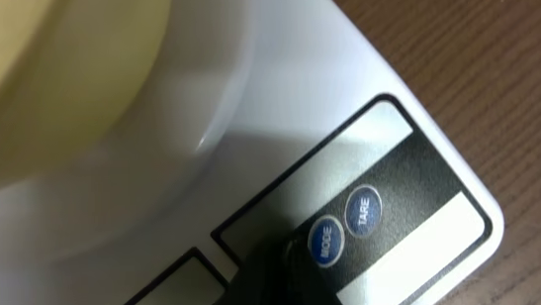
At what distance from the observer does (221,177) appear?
0.09 meters

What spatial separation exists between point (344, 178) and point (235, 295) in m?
0.05

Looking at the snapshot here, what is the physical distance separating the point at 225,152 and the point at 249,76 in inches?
0.90

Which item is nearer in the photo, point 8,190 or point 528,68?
point 8,190

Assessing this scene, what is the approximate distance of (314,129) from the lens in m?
0.09

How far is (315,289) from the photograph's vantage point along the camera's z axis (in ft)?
0.21

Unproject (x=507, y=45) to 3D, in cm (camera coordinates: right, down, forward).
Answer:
(8.5, -3.9, 11.1)

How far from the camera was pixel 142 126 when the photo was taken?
0.286ft

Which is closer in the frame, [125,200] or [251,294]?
[251,294]

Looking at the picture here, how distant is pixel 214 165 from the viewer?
93 mm

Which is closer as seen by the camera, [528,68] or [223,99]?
[223,99]

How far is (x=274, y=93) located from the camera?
92 mm

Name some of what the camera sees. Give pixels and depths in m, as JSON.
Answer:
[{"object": "blue MODE button", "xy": [326, 243], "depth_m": 0.094}]

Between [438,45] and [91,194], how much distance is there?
123 millimetres

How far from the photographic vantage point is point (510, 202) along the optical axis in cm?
10.9

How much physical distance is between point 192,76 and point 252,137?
23mm

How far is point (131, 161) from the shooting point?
8.8 cm

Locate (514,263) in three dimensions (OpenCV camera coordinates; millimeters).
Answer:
(85, 39, 109)
